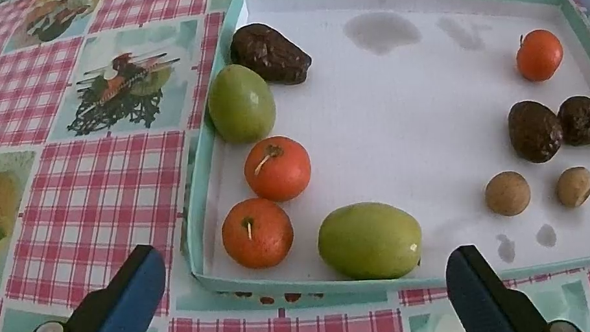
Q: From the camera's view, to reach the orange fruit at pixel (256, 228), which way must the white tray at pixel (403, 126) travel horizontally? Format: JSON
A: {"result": "left"}
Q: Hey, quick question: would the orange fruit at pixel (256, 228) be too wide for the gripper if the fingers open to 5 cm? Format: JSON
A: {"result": false}
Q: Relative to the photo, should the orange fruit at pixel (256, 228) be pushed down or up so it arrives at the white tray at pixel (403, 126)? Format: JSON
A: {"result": "up"}
